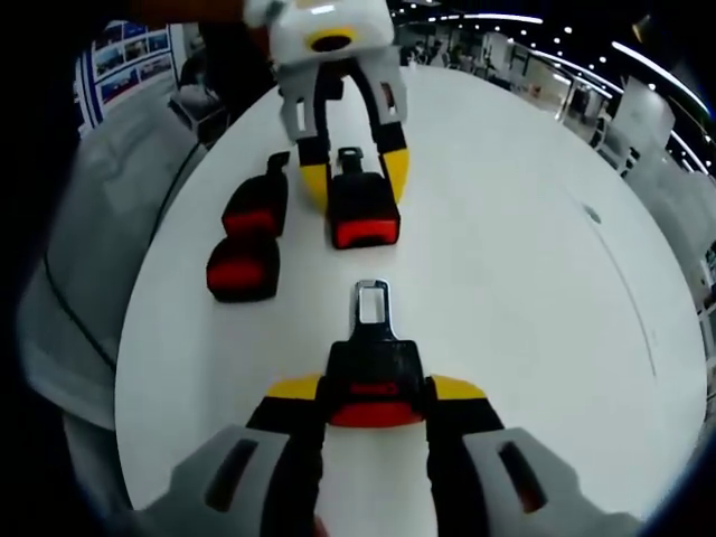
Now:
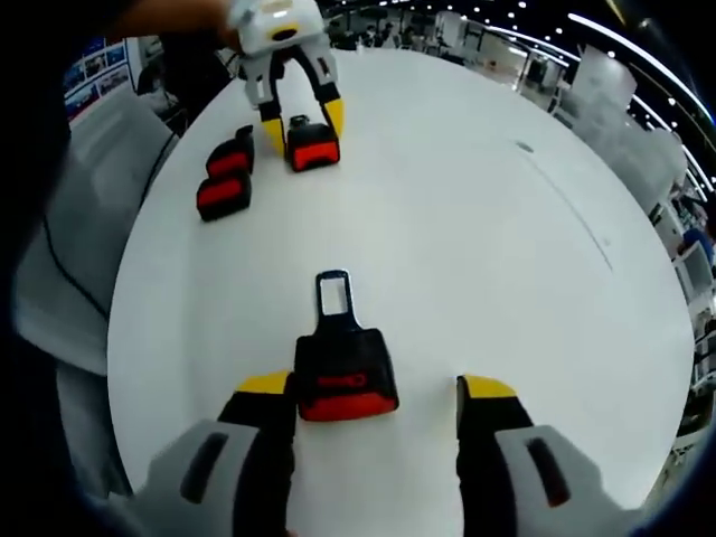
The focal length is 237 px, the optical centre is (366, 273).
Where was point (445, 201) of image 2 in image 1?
[518, 309]
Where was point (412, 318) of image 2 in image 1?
hidden
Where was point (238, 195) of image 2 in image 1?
[260, 282]
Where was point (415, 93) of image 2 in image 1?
[477, 130]
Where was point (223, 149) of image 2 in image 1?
[247, 193]
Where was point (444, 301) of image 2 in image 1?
hidden
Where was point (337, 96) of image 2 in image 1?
[402, 146]
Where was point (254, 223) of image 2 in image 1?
[281, 317]
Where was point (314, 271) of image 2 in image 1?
hidden
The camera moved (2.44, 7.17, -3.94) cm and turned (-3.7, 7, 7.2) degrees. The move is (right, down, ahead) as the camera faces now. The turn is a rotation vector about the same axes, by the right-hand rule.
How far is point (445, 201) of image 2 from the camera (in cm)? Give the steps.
Same point in image 1: (518, 309)
Lens distortion: too large to triangulate
Depth ≈ 20.9 cm
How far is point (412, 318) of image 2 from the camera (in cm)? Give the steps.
Same point in image 1: hidden, so can't triangulate
Depth ≈ 15.1 cm
